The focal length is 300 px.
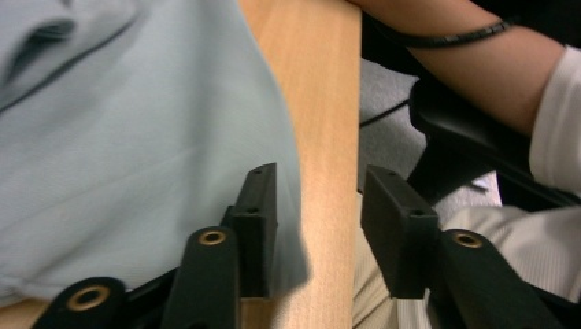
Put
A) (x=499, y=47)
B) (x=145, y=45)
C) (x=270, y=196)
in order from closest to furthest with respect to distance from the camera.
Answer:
(x=270, y=196)
(x=145, y=45)
(x=499, y=47)

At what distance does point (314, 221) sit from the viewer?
5.89 inches

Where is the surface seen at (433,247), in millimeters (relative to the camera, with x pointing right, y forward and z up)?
(35, 72, -20)

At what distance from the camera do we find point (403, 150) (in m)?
1.022

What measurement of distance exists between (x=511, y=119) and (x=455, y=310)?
28.0cm

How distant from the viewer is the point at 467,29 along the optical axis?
25.7cm

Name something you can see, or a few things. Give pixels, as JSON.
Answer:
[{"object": "shirt", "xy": [125, 124]}]

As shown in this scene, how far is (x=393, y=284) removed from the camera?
0.252ft

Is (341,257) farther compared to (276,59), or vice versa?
(276,59)

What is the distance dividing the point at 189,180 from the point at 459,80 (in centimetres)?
27.2

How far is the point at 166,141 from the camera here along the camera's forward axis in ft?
0.444

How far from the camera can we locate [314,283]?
13.3 centimetres

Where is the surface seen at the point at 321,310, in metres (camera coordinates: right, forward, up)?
(0.014, 0.127, -0.063)

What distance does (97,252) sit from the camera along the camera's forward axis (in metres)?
0.092

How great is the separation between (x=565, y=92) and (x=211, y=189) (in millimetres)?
280

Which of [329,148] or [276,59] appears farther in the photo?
[276,59]

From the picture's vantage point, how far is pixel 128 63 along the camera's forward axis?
157mm

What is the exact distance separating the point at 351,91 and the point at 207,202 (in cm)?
14.4
